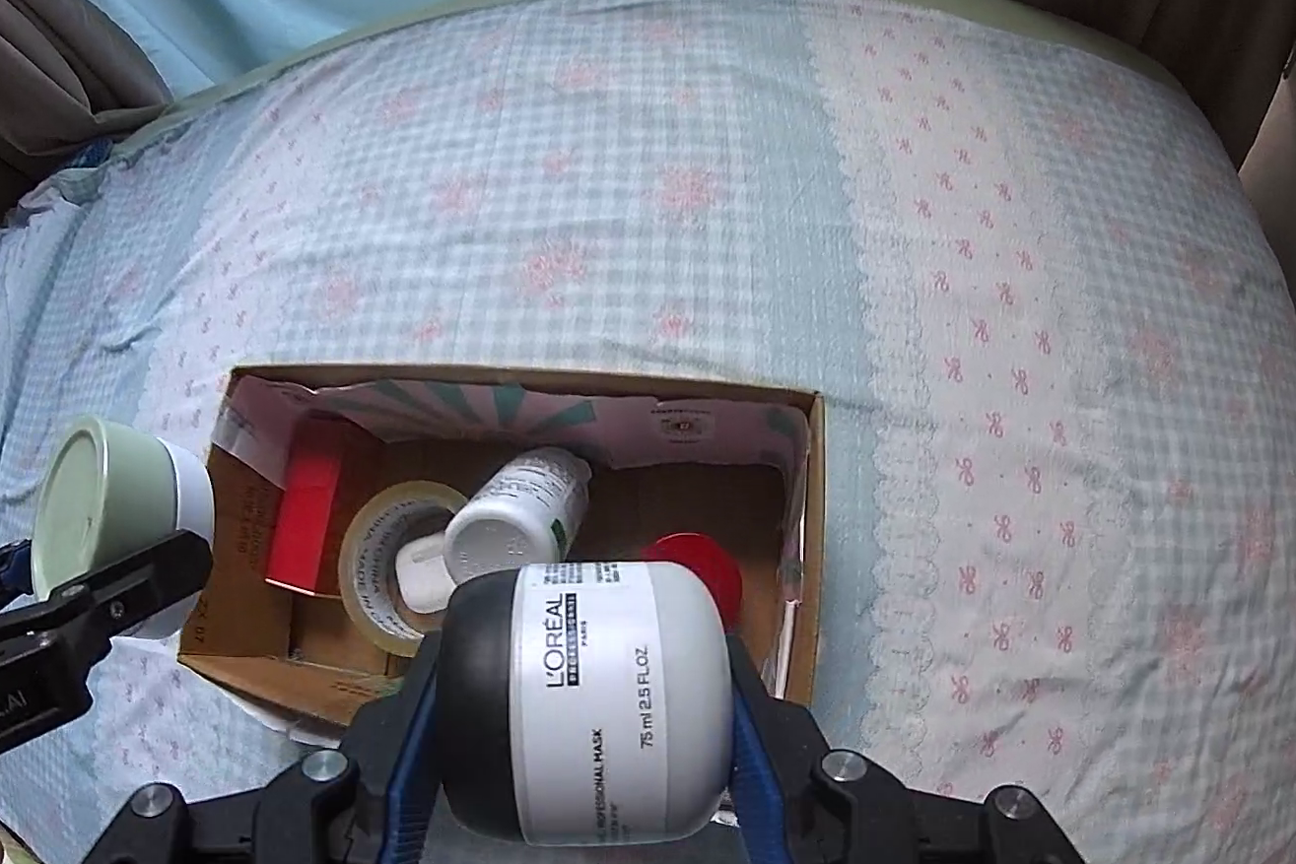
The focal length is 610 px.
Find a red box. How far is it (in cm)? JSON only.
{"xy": [306, 520], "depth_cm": 32.5}
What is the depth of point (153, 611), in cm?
12.5
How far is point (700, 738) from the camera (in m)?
0.088
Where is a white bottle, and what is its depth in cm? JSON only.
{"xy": [517, 512], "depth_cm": 23.3}
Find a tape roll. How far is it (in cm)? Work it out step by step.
Location: (379, 563)
Edge pixels: (370, 643), (415, 481)
Apparent size = sqrt((415 - 370)**2 + (643 - 481)**2) = 168 px
True size ~ 9.0 cm
Depth = focal length * true size / apparent size = 610 * 9.0 / 168 = 32.7 cm
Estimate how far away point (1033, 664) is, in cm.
25.3
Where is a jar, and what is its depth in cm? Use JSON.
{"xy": [105, 501], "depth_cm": 13.7}
